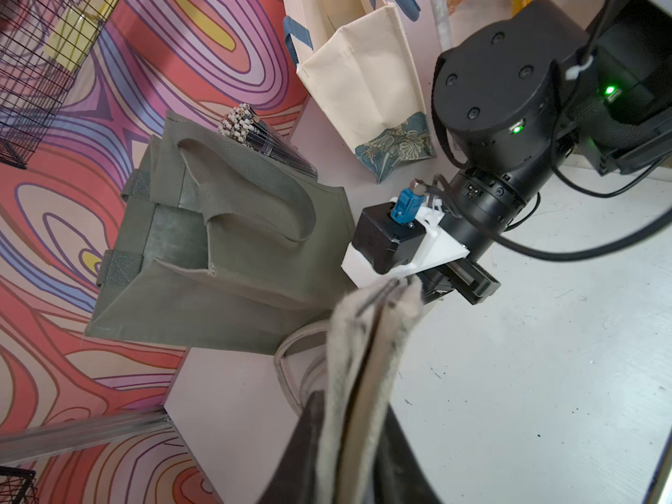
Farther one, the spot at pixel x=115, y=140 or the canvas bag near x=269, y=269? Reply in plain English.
Between the spot at pixel x=115, y=140 and the canvas bag near x=269, y=269, the greater distance from the camera belongs to the spot at pixel x=115, y=140.
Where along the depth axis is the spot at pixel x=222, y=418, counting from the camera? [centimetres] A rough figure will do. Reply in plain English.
The z-distance from the camera to the spot at pixel x=222, y=418 is 56cm.
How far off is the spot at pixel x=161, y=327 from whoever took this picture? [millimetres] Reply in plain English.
The spot at pixel x=161, y=327 has a depth from the camera of 332mm.
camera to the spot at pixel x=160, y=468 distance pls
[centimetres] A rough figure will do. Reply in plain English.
The distance from the camera to the spot at pixel x=160, y=468 is 58cm.
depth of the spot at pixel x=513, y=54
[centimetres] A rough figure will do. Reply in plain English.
The spot at pixel x=513, y=54 has a depth from the camera of 14cm.
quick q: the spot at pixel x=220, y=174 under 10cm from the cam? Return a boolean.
False
